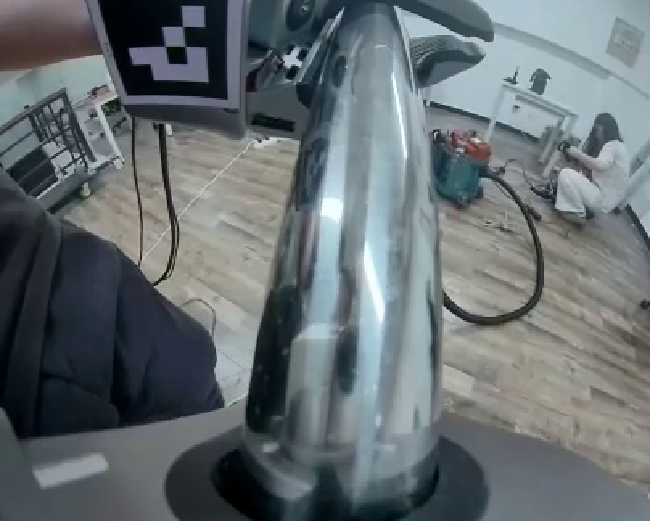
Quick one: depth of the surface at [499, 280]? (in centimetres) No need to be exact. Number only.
112
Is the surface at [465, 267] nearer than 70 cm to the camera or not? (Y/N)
N
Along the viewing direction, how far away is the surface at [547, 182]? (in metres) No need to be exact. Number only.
1.80
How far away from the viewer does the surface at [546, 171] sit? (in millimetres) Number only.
1954
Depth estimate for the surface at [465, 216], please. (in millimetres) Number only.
1472
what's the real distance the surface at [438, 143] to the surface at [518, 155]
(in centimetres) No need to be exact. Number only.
182
